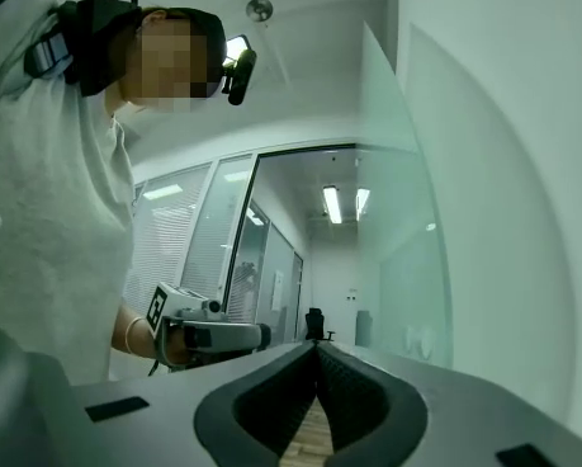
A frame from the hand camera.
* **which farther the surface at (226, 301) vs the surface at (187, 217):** surface at (187, 217)
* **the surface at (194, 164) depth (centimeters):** 191
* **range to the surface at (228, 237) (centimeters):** 136
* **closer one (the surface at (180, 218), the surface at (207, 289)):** surface at (207, 289)
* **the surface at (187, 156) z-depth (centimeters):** 205
